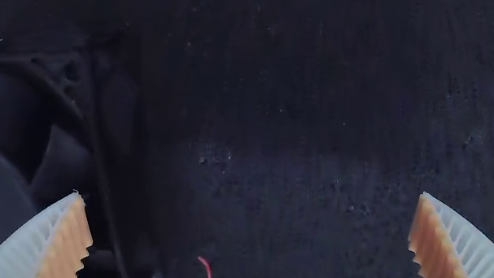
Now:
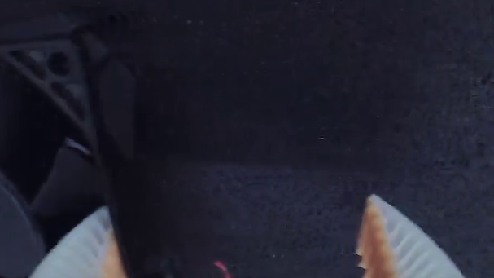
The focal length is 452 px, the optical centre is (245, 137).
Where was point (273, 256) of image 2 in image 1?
[263, 252]
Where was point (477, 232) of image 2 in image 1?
hidden
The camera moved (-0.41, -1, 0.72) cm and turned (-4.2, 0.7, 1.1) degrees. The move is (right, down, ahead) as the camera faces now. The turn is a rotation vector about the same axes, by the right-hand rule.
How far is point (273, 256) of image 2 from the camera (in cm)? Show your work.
Match in image 1: (263, 252)
Lens distortion: small
Corrected for the turn = (263, 252) rotated by (4.2, -0.7, -1.1) degrees = (259, 217)
Disparity in y = 217 − 256 = -39 px
Pixels from centre = 217 − 137 = 80 px
Depth = (focal length × move down − pixels from centre × move ahead) / disparity = (452 × (-1) − 80 × 0.72) / (-39) = (-452 − 57.6) / (-39) = -509.6 / (-39) = 13.1 cm
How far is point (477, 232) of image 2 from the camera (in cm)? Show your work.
Match in image 1: hidden, so can't triangulate
Estimated depth ≈ 12.1 cm
